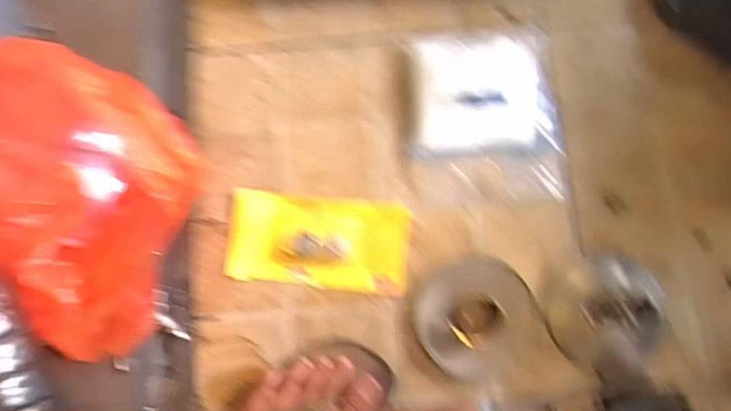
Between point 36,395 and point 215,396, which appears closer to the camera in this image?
point 36,395

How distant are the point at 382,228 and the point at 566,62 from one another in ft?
0.927

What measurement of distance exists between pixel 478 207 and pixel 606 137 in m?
0.163

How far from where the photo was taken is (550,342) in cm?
48.3

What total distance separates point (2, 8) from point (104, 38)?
0.312 ft

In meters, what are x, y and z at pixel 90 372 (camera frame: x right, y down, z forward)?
(-0.252, 0.153, 0.455)

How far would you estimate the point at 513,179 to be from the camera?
1.705ft

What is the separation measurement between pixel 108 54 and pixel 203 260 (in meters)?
0.256

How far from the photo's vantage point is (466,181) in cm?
52.6

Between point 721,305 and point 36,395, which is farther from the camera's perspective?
point 721,305

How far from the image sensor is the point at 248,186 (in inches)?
21.18

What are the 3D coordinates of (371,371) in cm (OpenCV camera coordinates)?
(0.6, 15.8, 46.9)

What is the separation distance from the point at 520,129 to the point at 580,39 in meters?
0.152

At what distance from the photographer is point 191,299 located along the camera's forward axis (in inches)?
20.25

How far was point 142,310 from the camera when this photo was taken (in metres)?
0.488

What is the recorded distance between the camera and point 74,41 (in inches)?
21.68

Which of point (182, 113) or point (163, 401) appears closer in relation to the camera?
point (163, 401)

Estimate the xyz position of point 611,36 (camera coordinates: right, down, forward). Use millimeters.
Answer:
(296, -203, 594)

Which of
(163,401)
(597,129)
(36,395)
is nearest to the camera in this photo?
(36,395)

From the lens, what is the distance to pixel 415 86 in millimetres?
535

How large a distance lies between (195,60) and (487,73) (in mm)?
327

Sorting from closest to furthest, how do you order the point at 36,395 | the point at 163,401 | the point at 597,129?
the point at 36,395, the point at 163,401, the point at 597,129

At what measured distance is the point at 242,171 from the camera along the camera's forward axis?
54.2 centimetres
